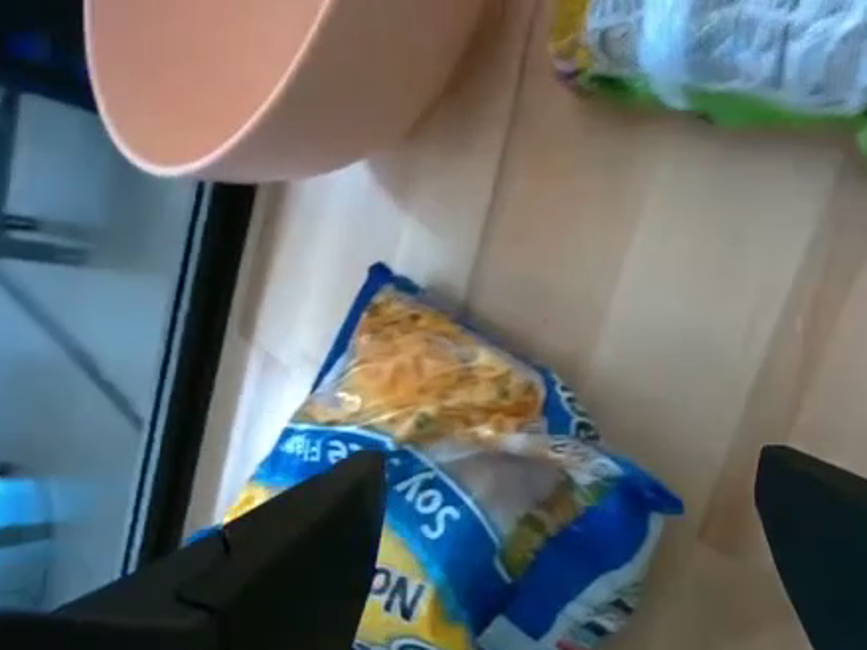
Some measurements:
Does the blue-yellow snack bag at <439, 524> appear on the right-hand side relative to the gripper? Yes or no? no
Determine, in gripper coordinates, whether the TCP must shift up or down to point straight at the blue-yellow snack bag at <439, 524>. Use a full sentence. In the gripper's own frame, pointing straight at the blue-yellow snack bag at <439, 524> requires the gripper to move down.
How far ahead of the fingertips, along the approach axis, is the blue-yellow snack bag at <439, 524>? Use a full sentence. The remaining forward travel before the fingers are even with the blue-yellow snack bag at <439, 524> is 1.2 inches.
